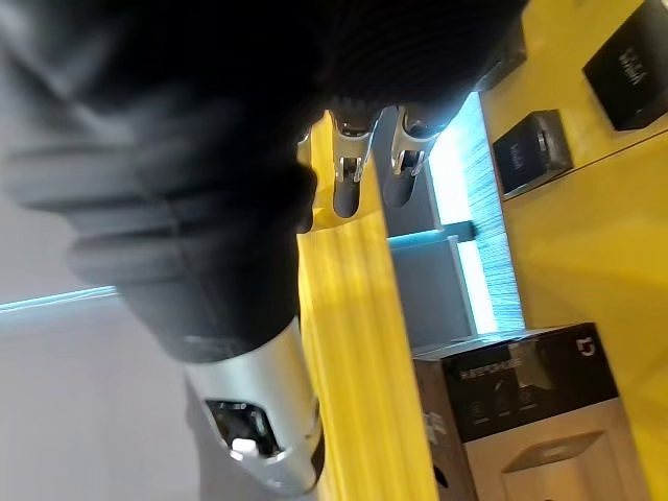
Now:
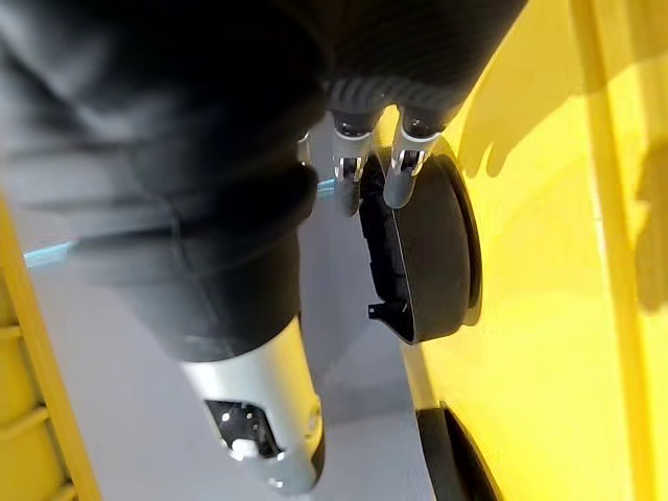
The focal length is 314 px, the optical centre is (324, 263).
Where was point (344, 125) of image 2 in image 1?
on the gripper
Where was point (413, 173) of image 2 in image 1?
on the gripper
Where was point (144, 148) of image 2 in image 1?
on the gripper
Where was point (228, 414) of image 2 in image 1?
on the gripper
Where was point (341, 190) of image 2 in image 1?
on the gripper
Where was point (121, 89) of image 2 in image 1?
on the gripper
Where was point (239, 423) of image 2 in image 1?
on the gripper
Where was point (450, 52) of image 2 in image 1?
on the gripper
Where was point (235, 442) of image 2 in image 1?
on the gripper
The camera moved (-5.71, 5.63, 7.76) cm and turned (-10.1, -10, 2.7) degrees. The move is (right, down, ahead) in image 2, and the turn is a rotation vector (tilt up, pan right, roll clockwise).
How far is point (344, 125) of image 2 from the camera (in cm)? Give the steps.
In image 1: it moves with the camera, so can't triangulate
Estimated depth: about 13.2 cm
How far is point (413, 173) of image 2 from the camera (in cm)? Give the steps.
In image 1: it moves with the camera, so can't triangulate
Estimated depth: about 16.6 cm
